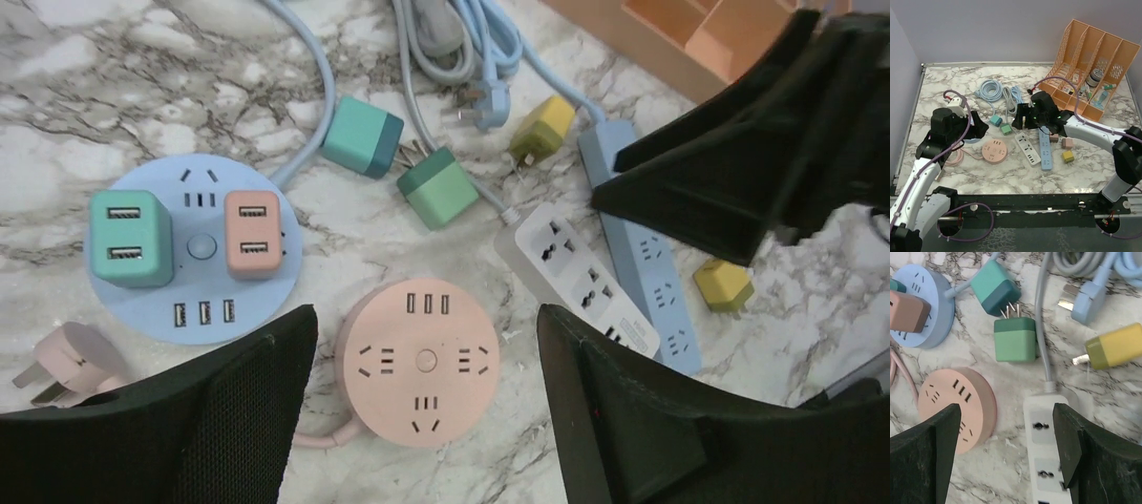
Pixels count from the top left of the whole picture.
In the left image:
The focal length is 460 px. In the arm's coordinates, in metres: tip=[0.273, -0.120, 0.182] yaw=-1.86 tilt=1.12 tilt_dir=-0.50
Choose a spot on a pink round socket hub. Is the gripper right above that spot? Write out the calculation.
Pink round socket hub: at (419, 362)
Spot straight below the gripper: (337, 331)
Gap right in the picture ≈ 0.052 m
Gap up in the picture ≈ -0.019 m
Picture right, in the arm's axes = (cos(yaw), sin(yaw)) = (cos(-1.86), sin(-1.86)) = (-0.285, -0.958)
Picture up, in the arm's axes = (-sin(yaw), cos(yaw)) = (0.958, -0.285)
Move = gap right × picture right + gap up × picture up = 0.052 × (-0.285, -0.958) + (-0.019) × (0.958, -0.285) = (-0.033, -0.044) m
Target = tip + move = (0.273, -0.120) + (-0.033, -0.044) = (0.240, -0.164) m
Distance to move = √((-0.033)² + (-0.044)²) = 0.055 m
Lined up (within 0.02 m)? 0.055 ≥ 0.02, so no
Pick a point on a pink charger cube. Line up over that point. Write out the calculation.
Pink charger cube: at (252, 230)
Spot straight below the gripper: (337, 331)
Gap right in the picture ≈ -0.054 m
Gap up in the picture ≈ 0.045 m
Picture right, in the arm's axes = (cos(yaw), sin(yaw)) = (cos(-1.86), sin(-1.86)) = (-0.285, -0.958)
Picture up, in the arm's axes = (-sin(yaw), cos(yaw)) = (0.958, -0.285)
Move = gap right × picture right + gap up × picture up = -0.054 × (-0.285, -0.958) + 0.045 × (0.958, -0.285) = (0.058, 0.039) m
Target = tip + move = (0.273, -0.120) + (0.058, 0.039) = (0.331, -0.081) m
Distance to move = √(0.058² + 0.039²) = 0.070 m
Already lined up (within 0.02 m)? 0.070 ≥ 0.02, so no
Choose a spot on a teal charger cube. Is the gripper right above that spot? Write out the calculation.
Teal charger cube: at (129, 236)
Spot straight below the gripper: (337, 331)
Gap right in the picture ≈ -0.104 m
Gap up in the picture ≈ 0.039 m
Picture right, in the arm's axes = (cos(yaw), sin(yaw)) = (cos(-1.86), sin(-1.86)) = (-0.285, -0.958)
Picture up, in the arm's axes = (-sin(yaw), cos(yaw)) = (0.958, -0.285)
Move = gap right × picture right + gap up × picture up = -0.104 × (-0.285, -0.958) + 0.039 × (0.958, -0.285) = (0.067, 0.089) m
Target = tip + move = (0.273, -0.120) + (0.067, 0.089) = (0.340, -0.031) m
Distance to move = √(0.067² + 0.089²) = 0.111 m
Lined up (within 0.02 m)? 0.111 ≥ 0.02, so no
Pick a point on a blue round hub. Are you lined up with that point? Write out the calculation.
Blue round hub: at (205, 312)
Spot straight below the gripper: (337, 331)
Gap right in the picture ≈ -0.075 m
Gap up in the picture ≈ 0.009 m
Picture right, in the arm's axes = (cos(yaw), sin(yaw)) = (cos(-1.86), sin(-1.86)) = (-0.285, -0.958)
Picture up, in the arm's axes = (-sin(yaw), cos(yaw)) = (0.958, -0.285)
Move = gap right × picture right + gap up × picture up = -0.075 × (-0.285, -0.958) + 0.009 × (0.958, -0.285) = (0.030, 0.069) m
Target = tip + move = (0.273, -0.120) + (0.030, 0.069) = (0.303, -0.051) m
Distance to move = √(0.030² + 0.069²) = 0.075 m
Lined up (within 0.02 m)? 0.075 ≥ 0.02, so no
